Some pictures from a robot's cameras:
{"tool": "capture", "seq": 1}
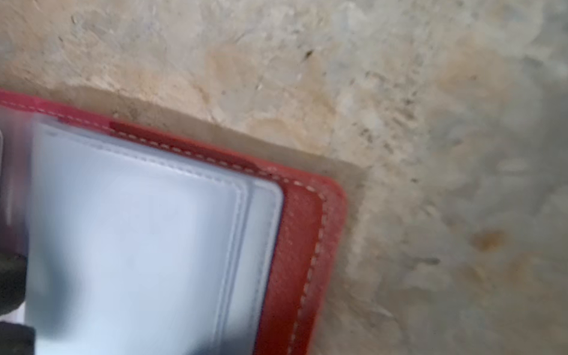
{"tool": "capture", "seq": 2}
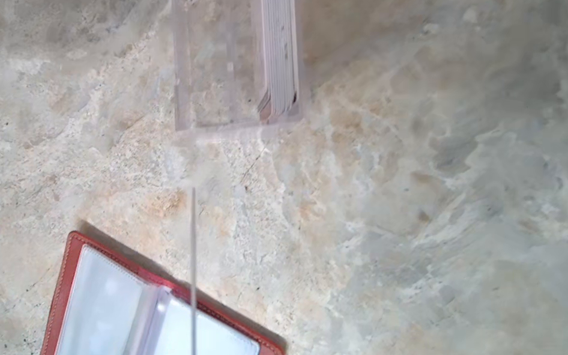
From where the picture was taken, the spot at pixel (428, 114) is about 21.5 cm away.
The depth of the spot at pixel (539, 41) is 20.4 cm.
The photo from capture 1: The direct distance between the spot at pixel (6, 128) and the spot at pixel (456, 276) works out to 12.0 cm.
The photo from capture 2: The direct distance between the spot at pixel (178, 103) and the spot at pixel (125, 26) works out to 6.4 cm.
